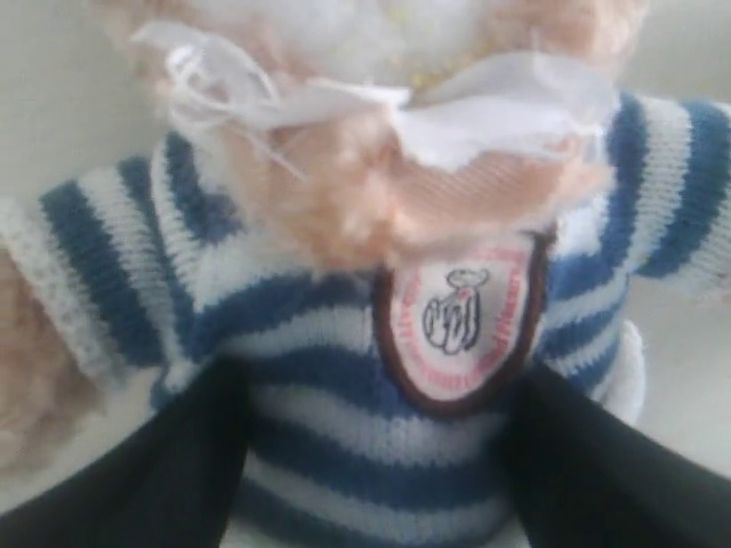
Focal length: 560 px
### From this vantage point, how far off is the surface at (94,164) in metres?
0.162

### From this vantage point, how far off is the surface at (17,140) in metres?
0.154

### From this vantage point, how far off is the surface at (712,400) in metres?
0.244

### From this vantage point, how far off is the surface at (106,426) in metres?
0.181

